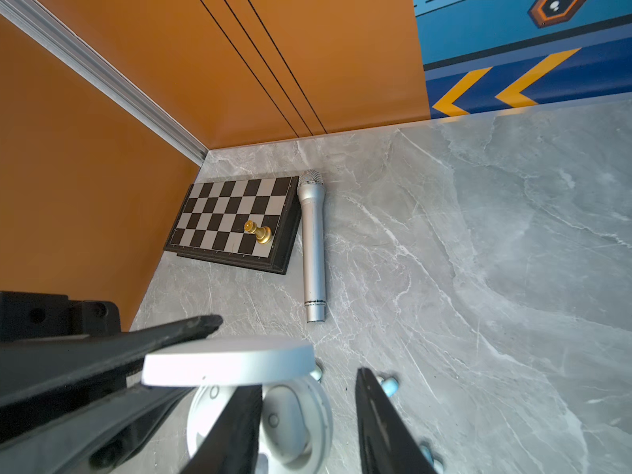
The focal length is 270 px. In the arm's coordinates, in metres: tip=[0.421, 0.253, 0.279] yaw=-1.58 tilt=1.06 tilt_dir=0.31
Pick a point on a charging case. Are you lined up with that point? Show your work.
Charging case: pixel (294, 419)
Where the gripper would land if lowered vertically: (305, 380)
Gap right in the image ≈ -0.001 m
Gap up in the image ≈ -0.010 m
Image right, in the arm's axes = (cos(yaw), sin(yaw)) = (cos(-1.58), sin(-1.58)) = (-0.009, -1.000)
Image up, in the arm's axes = (-sin(yaw), cos(yaw)) = (1.000, -0.009)
Move = gap right × image right + gap up × image up = -0.001 × (-0.009, -1.000) + (-0.010) × (1.000, -0.009) = (-0.010, 0.001) m
Goal = tip + move = (0.421, 0.253) + (-0.010, 0.001) = (0.411, 0.254) m
Length of the move = √((-0.010)² + 0.001²) = 0.010 m
Lined up (within 0.02 m)? 0.010 < 0.02, so yes
